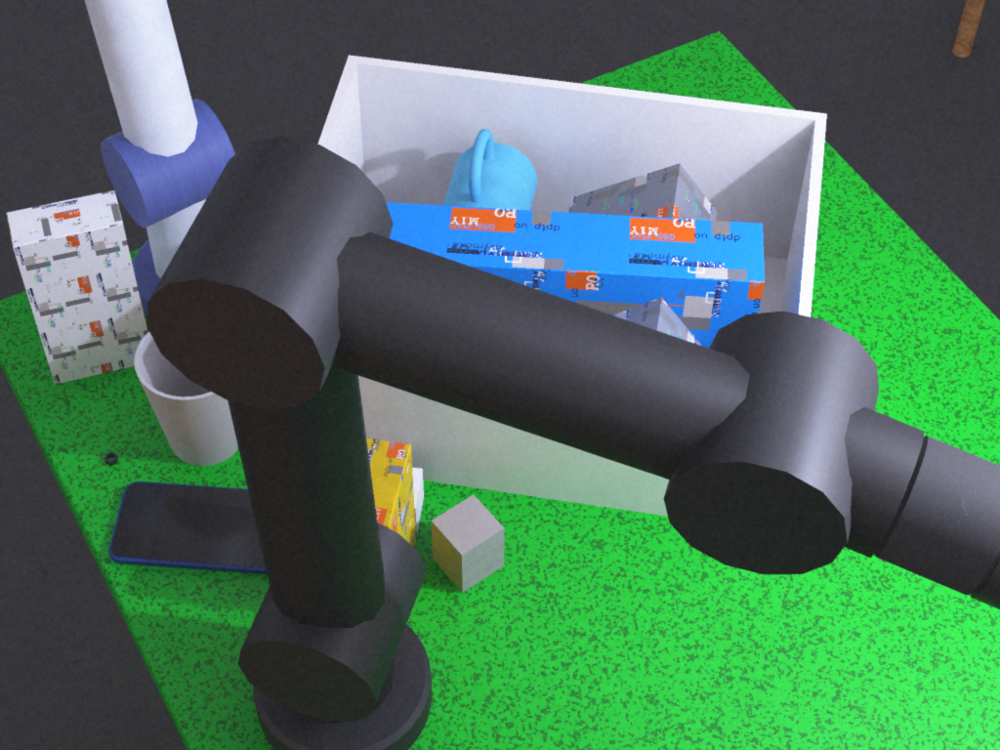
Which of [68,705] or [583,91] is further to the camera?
[68,705]

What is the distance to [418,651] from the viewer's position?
49.27 inches

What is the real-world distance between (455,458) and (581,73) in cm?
147.6

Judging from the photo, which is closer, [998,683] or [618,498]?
[998,683]

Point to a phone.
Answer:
(187,528)

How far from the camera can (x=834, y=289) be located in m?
1.523

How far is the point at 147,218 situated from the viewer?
1.368 m

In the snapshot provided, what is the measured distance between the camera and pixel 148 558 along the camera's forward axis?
1331mm

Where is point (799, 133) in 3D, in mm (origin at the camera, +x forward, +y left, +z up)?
(1425, -246, 199)

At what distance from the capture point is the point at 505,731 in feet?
4.103

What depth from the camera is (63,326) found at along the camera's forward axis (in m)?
1.399

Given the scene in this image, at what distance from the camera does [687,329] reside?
1315 millimetres

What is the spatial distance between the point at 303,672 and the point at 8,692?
3.341 feet

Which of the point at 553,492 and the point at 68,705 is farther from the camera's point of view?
the point at 68,705

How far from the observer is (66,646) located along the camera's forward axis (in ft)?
6.793

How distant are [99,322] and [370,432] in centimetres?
24.8

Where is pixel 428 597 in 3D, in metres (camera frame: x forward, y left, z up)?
(1.321, 0.055, -0.169)

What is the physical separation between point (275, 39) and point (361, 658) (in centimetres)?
181.8

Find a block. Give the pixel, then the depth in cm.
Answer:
[468,543], 129.0 cm
